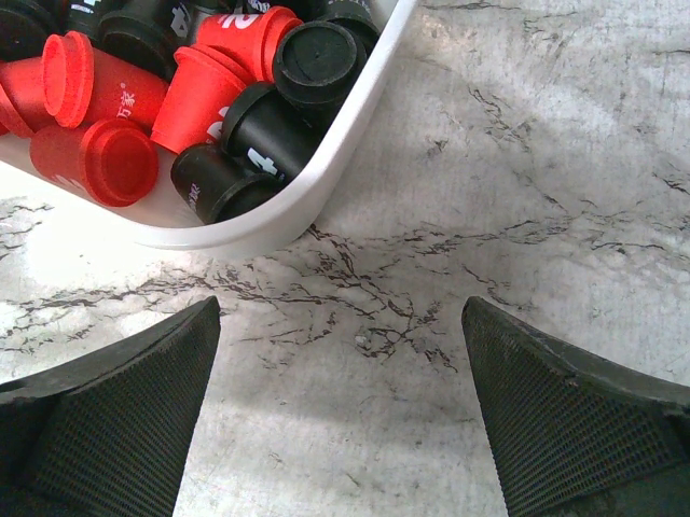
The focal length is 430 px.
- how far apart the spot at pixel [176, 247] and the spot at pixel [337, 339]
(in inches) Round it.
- In the real scene, the spot at pixel [176, 247] and the spot at pixel [337, 339] are separated by 3 inches, point to point.
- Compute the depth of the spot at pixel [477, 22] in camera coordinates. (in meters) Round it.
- Looking through the camera, the spot at pixel [477, 22] is about 0.21 meters away.
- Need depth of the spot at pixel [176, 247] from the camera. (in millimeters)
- The spot at pixel [176, 247] is at a depth of 122 millimeters.
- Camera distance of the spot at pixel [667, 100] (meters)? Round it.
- Along the camera's viewing axis, the spot at pixel [667, 100] is 0.19 meters out.
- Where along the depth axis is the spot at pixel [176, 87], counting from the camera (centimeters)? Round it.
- In this image, the depth of the spot at pixel [176, 87] is roughly 17 centimeters.
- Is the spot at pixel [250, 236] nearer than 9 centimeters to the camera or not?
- No
